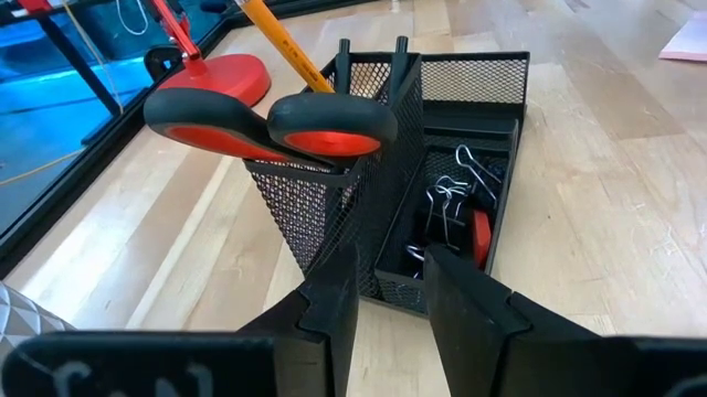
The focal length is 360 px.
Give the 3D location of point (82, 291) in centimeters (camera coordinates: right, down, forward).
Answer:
(-19.9, 6.5, 25.7)

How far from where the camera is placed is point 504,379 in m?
0.061

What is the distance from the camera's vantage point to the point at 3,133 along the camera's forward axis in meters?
2.646

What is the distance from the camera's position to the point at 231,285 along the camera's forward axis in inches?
9.15

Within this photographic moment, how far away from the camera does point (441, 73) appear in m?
0.307

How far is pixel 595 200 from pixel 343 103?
200 mm

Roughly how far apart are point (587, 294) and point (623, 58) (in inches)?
10.28

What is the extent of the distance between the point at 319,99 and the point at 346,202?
66 mm

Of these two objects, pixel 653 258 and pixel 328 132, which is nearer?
pixel 328 132

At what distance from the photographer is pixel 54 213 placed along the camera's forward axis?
329 millimetres

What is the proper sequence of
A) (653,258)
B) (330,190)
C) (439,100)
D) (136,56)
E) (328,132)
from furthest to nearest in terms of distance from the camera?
1. (136,56)
2. (439,100)
3. (653,258)
4. (330,190)
5. (328,132)

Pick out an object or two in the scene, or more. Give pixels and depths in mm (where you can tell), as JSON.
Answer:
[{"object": "red eraser", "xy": [481, 237], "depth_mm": 197}, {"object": "red-handled scissors", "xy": [271, 122], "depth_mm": 97}, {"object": "orange pencil", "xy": [281, 44]}]

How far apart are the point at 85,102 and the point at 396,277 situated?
344.8 centimetres

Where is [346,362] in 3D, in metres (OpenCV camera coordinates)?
(-0.002, 0.034, 0.076)

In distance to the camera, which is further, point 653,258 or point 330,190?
point 653,258

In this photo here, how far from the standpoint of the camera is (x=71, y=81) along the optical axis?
3008mm

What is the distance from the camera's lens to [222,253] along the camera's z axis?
0.255 meters

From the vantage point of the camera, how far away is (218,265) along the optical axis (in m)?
0.248
